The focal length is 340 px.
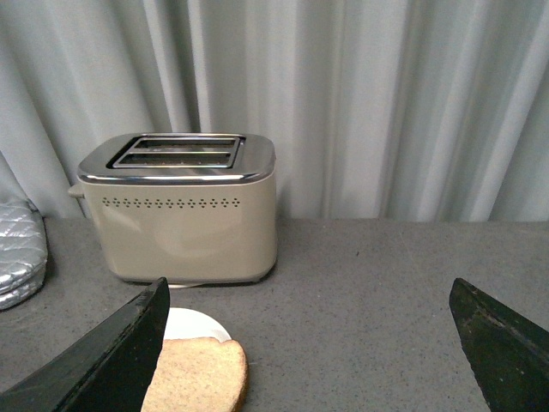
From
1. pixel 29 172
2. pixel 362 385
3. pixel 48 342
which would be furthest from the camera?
pixel 29 172

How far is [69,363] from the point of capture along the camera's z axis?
6.5cm

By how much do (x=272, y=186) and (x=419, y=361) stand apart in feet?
0.895

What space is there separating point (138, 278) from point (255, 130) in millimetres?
324

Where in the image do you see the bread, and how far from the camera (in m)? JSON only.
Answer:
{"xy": [197, 373], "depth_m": 0.358}

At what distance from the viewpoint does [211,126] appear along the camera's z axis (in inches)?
22.99

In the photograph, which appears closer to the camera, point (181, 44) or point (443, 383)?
point (443, 383)

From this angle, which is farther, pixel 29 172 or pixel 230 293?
pixel 29 172

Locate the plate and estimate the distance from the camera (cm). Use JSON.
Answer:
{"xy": [194, 324], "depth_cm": 42.7}

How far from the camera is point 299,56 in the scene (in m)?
0.514

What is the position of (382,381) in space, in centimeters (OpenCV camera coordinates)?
(11.7, 18.8, 37.2)

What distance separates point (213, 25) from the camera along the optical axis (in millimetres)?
516

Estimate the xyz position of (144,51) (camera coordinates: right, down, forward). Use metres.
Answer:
(-0.207, -0.252, 0.537)

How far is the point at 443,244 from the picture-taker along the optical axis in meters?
0.587

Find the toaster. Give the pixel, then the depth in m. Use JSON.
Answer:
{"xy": [184, 215], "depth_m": 0.426}

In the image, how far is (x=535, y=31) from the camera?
0.492 metres

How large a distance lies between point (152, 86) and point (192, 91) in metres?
0.066

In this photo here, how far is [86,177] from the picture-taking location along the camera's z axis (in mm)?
409

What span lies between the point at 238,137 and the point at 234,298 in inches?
9.24

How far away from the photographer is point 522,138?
59.7 centimetres
